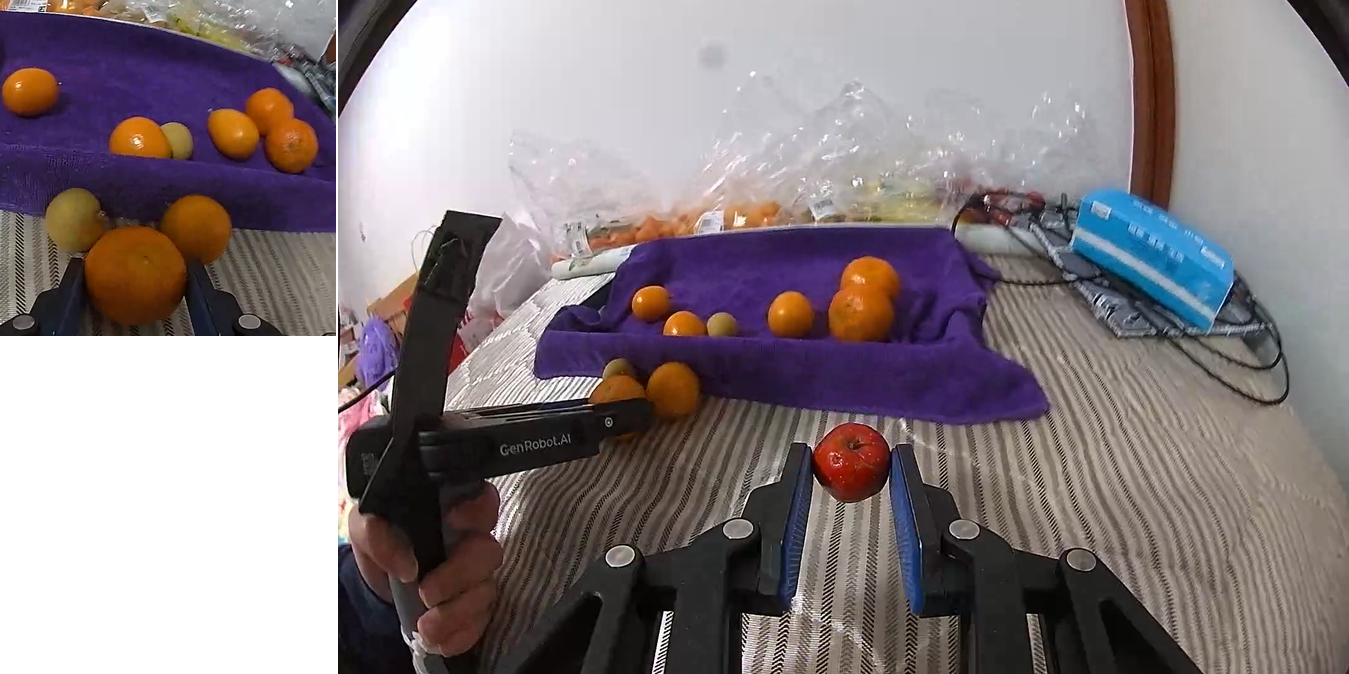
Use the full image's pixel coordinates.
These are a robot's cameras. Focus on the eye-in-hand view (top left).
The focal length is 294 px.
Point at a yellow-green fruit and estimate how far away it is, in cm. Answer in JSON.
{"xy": [74, 218], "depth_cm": 12.1}
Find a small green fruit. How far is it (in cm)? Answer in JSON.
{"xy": [179, 141], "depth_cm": 17.1}
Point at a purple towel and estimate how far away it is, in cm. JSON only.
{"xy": [93, 75], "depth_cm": 23.5}
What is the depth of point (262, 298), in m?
0.140
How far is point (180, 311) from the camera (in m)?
0.127
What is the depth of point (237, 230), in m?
0.167
